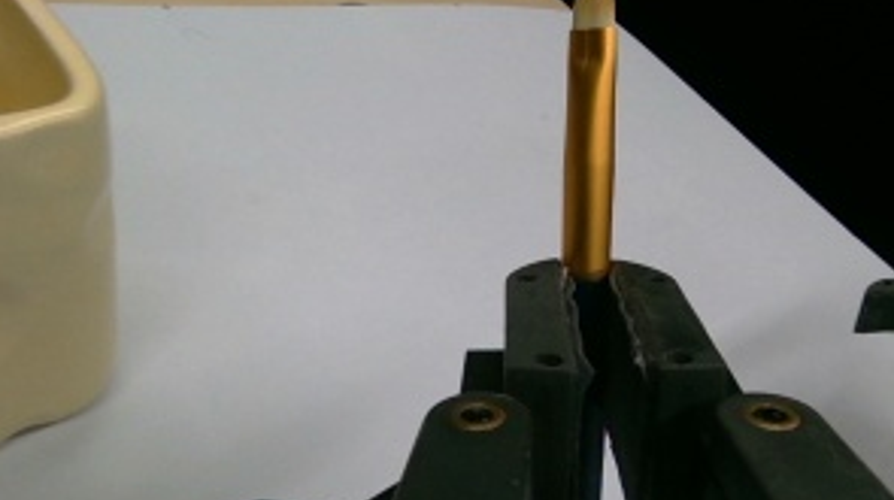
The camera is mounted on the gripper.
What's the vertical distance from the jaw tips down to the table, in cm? The tips are 13.7 cm up.
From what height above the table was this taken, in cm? The camera is at 20.9 cm.
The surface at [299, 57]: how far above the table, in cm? It's 0.0 cm up.
